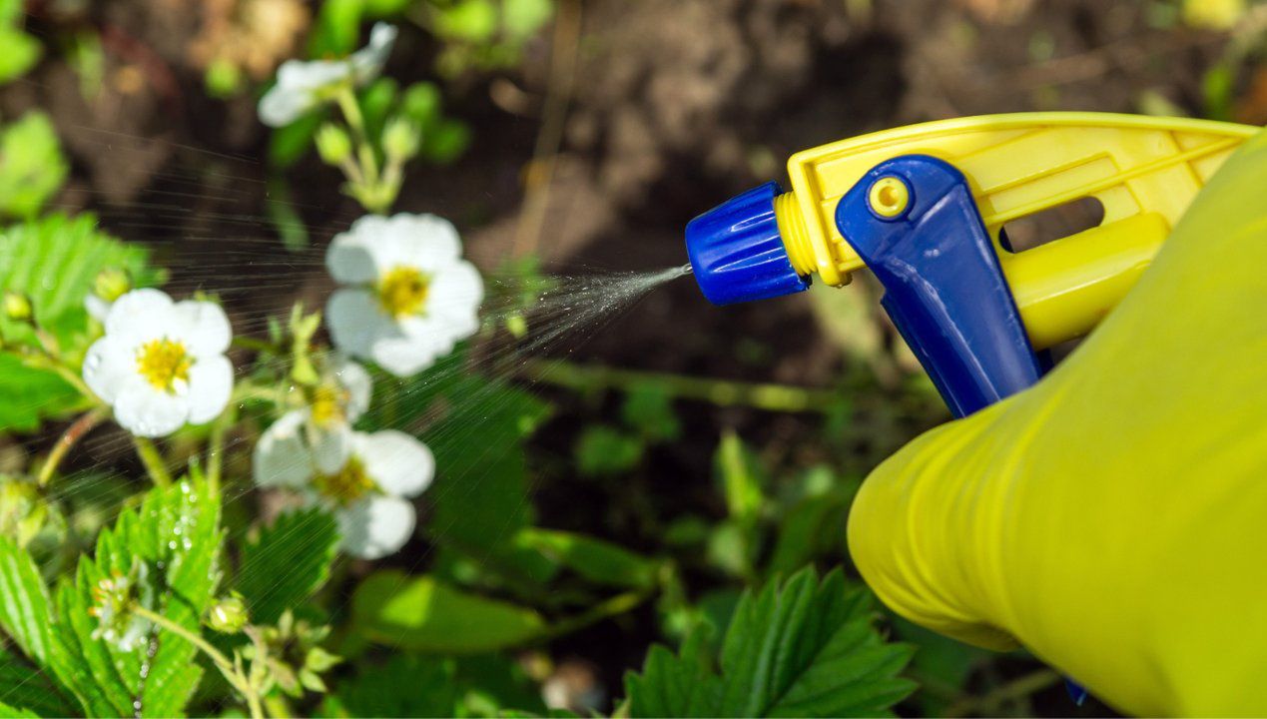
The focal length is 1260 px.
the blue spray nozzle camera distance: 240 mm
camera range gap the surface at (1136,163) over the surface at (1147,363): 40 mm
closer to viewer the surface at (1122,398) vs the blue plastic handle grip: The surface at (1122,398)
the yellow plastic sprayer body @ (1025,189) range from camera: 233 mm
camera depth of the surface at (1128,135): 228 mm
